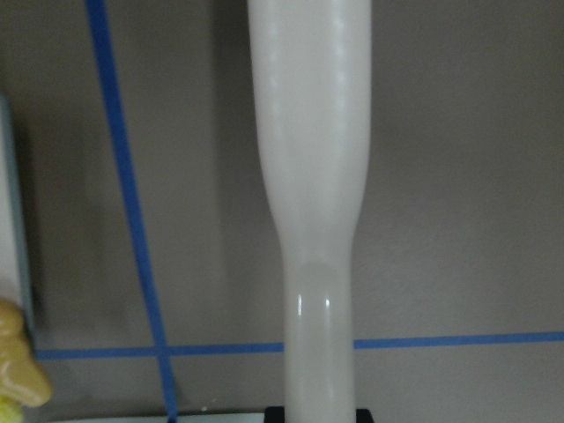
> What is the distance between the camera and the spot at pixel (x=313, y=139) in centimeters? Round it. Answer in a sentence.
The range from the camera to the spot at pixel (x=313, y=139) is 12 cm.
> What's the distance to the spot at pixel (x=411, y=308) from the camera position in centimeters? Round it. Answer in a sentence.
The range from the camera to the spot at pixel (x=411, y=308) is 32 cm.
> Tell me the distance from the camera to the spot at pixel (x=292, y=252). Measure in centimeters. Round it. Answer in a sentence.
Judging by eye, the spot at pixel (x=292, y=252) is 12 cm from the camera.
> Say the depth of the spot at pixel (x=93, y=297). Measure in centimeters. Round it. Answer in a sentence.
The estimated depth of the spot at pixel (x=93, y=297) from the camera is 31 cm.
